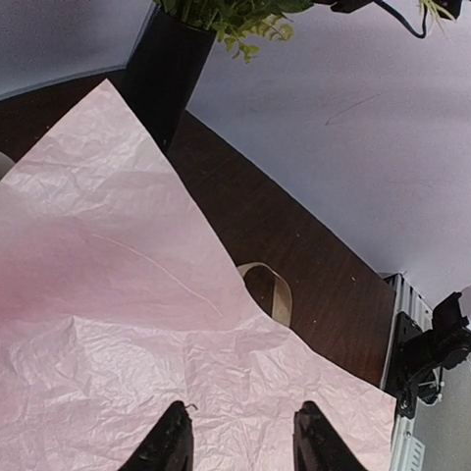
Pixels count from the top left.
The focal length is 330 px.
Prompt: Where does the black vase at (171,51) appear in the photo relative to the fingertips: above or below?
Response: Above.

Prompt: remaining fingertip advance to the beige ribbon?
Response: ~295 mm.

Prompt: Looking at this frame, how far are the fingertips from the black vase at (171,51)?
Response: ~323 mm.

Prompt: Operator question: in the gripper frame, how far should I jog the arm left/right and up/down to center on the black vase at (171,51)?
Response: Left by 73 mm; up by 145 mm.

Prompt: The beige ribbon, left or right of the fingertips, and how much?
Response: Right by 52 mm.

